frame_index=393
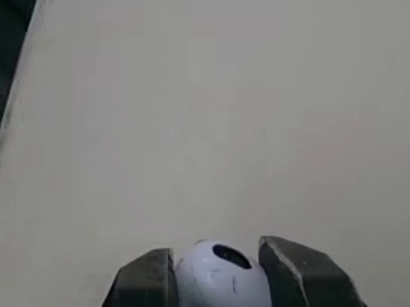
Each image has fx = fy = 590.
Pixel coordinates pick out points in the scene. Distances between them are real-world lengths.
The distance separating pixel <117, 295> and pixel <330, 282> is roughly 2.8 centimeters.
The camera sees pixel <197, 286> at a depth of 8.7 centimeters.
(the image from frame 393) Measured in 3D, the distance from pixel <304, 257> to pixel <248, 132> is 5.0 centimeters.
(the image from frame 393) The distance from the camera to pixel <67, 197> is 12.9 centimeters.
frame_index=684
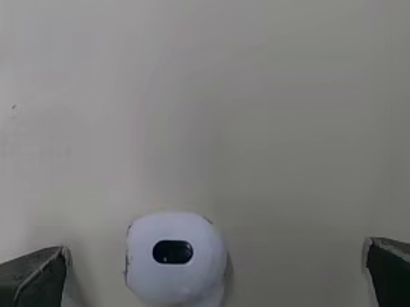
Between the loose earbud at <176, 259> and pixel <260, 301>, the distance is 2.0 centimeters.
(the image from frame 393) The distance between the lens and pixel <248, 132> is 13.2 centimeters.
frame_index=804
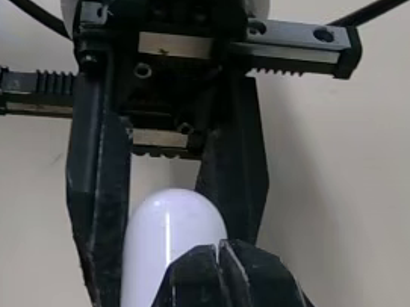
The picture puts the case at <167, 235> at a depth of 11.1 centimeters.
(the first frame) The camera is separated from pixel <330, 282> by 7.7 centimeters.
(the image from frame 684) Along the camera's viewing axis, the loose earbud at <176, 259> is 10.3 centimeters out.
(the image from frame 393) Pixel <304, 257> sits 8.6 centimeters from the camera.
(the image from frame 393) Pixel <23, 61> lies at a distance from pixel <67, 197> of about 3.6 centimeters.
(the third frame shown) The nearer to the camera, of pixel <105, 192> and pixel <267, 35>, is pixel <105, 192>.
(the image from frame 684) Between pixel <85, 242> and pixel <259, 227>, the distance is 3.3 centimeters.
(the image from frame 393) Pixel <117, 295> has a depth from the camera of 7.5 centimeters.
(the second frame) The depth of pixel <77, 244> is 11.0 centimeters.
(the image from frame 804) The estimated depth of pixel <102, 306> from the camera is 13.1 centimeters.
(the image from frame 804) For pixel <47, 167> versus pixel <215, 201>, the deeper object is pixel <47, 167>.
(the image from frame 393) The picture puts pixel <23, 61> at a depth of 14.0 centimeters.
